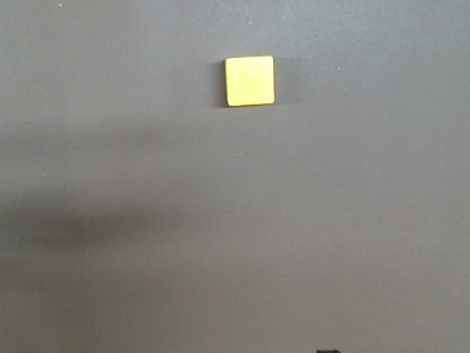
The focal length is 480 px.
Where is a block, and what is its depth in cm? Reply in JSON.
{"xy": [249, 74], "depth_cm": 51.0}
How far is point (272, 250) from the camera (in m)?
0.604
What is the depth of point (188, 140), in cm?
57.1
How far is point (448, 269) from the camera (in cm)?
60.7
